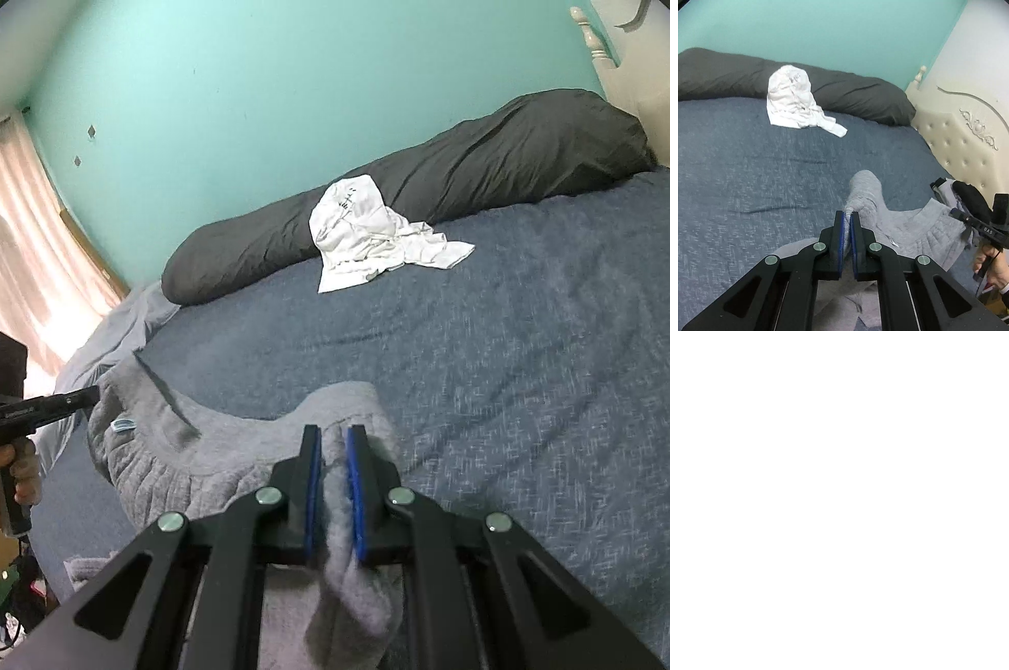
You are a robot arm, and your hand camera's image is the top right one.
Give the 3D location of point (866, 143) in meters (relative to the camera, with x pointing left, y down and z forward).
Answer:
(-0.109, -0.101, 0.719)

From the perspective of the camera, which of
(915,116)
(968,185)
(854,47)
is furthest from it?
(915,116)

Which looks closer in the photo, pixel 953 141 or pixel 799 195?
pixel 799 195

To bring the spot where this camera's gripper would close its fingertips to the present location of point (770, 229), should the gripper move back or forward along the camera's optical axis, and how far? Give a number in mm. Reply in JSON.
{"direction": "forward", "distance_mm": 154}

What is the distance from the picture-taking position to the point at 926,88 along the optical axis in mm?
1015

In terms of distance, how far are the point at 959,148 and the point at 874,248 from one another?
3.395 ft

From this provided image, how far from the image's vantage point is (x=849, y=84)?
0.803 m

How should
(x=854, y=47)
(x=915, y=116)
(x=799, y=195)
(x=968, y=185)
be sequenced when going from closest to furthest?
(x=799, y=195)
(x=968, y=185)
(x=854, y=47)
(x=915, y=116)

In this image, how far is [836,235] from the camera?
7.9 centimetres

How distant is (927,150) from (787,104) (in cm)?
91.2

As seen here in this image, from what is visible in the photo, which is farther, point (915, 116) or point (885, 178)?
point (915, 116)

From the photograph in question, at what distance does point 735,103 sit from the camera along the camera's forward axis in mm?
523

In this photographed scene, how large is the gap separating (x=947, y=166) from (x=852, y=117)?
701 millimetres

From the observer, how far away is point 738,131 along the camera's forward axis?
1.419 ft

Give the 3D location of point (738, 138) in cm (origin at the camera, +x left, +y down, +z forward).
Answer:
(33.8, -9.2, 41.5)

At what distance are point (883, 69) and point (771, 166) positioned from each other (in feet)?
3.473

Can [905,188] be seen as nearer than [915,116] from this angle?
Yes

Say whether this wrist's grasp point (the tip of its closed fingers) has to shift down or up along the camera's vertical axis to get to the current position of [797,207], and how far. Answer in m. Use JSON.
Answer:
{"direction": "down", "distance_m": 0.059}

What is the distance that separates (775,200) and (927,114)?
3.731ft

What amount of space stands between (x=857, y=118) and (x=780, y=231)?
0.766 metres

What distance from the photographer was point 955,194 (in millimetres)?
552

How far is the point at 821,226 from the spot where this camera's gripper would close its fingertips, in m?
0.241

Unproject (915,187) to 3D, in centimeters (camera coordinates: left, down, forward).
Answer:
(-31.1, 9.3, 61.8)

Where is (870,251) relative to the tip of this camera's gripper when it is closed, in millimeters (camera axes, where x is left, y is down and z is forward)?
(-10, 0, -65)

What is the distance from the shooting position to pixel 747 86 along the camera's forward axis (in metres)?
0.545

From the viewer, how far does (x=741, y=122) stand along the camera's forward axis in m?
0.467

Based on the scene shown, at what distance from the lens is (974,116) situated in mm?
679
